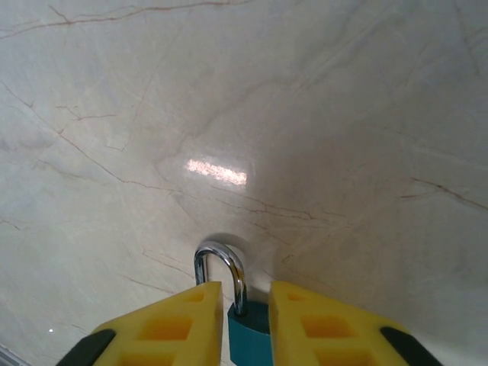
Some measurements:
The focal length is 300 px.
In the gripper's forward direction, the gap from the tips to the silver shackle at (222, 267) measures 1.3 centimeters.
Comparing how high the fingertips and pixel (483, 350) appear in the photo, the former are higher.
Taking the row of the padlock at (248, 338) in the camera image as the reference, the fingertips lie above it.
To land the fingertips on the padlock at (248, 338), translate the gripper 0.1 centimeters to the right, 1.5 centimeters down and 0.3 centimeters back.
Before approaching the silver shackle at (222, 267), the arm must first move 0.8 centimeters to the left and 0.1 centimeters up.
